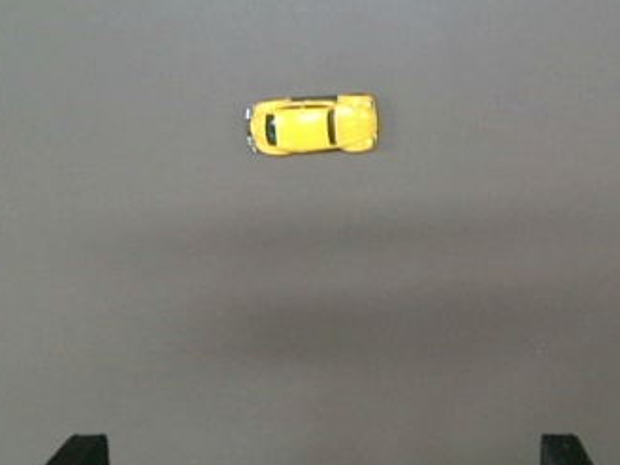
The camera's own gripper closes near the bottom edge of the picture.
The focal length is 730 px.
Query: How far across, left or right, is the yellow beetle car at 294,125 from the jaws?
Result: left: 5.4 centimeters
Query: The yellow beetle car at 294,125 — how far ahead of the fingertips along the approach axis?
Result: 43.3 centimeters
